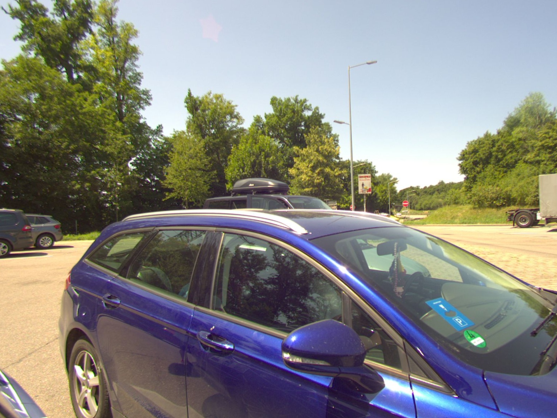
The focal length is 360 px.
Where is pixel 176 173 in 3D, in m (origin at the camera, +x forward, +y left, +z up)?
(31.59, 8.70, 2.97)

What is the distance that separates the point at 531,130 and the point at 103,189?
4605 centimetres

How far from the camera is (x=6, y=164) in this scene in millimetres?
25422

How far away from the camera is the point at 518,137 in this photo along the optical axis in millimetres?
41346

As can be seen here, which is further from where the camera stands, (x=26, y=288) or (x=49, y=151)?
(x=49, y=151)

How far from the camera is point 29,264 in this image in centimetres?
1166

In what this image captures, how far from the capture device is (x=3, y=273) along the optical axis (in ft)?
32.1

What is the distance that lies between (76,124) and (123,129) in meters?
8.71

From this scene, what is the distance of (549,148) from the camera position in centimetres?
3584

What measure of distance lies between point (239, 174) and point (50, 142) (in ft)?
49.6

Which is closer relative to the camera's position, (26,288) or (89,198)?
(26,288)

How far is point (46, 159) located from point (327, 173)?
20583 mm

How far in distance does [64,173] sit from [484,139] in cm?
4747

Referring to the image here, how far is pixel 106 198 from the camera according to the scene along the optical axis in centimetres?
2933

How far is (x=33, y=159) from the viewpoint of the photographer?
26571 millimetres

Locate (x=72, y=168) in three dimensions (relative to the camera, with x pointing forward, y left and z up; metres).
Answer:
(29.25, 16.14, 3.10)

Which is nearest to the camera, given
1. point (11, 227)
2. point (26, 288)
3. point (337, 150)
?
point (26, 288)

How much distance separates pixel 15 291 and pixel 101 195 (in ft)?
75.5

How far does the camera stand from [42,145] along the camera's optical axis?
25.4 m

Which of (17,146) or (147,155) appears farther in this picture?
(147,155)

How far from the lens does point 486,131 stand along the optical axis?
4662 cm

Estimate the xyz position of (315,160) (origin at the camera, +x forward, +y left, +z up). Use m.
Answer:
(23.76, -2.50, 3.13)

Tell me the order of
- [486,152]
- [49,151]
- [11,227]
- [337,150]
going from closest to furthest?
1. [11,227]
2. [337,150]
3. [49,151]
4. [486,152]
